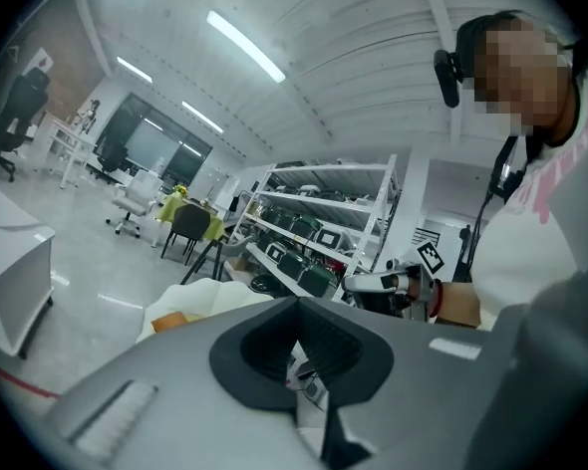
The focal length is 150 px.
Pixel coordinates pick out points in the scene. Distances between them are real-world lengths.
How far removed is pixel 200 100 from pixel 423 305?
452.4cm

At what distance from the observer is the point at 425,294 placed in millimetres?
183

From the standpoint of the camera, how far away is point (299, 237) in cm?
142.1

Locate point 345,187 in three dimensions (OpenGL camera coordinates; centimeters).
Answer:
(65.6, 60.3, -180.9)

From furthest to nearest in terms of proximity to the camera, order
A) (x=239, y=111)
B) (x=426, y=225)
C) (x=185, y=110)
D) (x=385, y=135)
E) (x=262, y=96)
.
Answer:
(x=426, y=225) → (x=185, y=110) → (x=239, y=111) → (x=262, y=96) → (x=385, y=135)

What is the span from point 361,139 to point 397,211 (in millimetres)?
1496

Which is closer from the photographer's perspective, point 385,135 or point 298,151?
point 385,135

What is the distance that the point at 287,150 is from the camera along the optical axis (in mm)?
3420

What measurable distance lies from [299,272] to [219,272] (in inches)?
43.97

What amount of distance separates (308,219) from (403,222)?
3.119 ft

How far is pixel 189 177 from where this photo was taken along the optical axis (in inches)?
163.55

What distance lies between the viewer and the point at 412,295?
19.8 centimetres

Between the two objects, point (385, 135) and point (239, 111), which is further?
point (239, 111)

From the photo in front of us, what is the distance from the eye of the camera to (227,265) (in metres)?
2.196

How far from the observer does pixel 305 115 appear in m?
1.843

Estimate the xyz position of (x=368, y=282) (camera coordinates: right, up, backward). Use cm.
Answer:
(11.0, -7.2, -20.8)

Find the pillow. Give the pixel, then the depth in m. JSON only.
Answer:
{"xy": [169, 321], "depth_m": 0.574}

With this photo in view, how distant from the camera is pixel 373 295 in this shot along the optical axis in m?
0.233
